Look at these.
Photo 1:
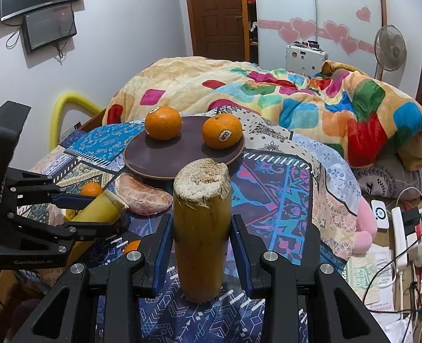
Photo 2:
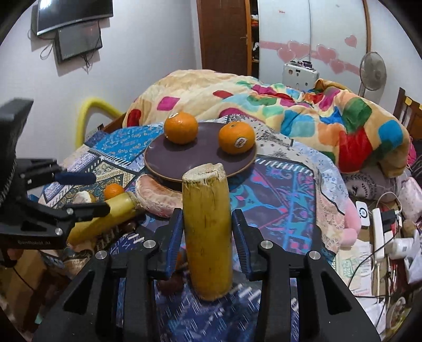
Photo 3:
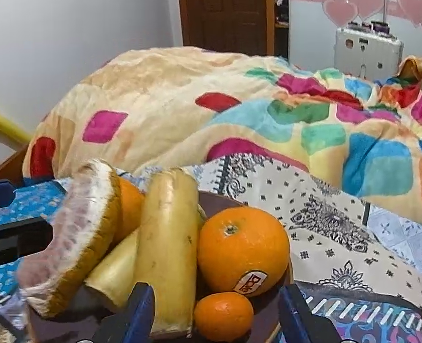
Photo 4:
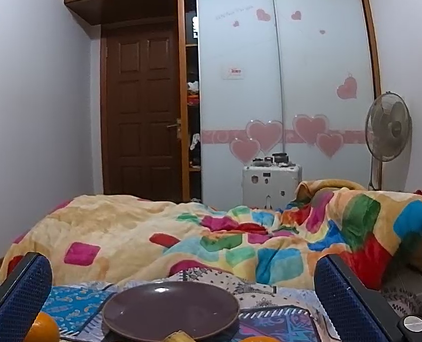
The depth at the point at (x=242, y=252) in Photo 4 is 77.3 cm.
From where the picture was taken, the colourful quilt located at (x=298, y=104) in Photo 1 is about 52.8 cm away.
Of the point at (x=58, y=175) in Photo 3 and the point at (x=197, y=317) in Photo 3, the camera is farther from the point at (x=58, y=175) in Photo 3.
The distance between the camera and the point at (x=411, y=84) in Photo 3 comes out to 77.0 cm.
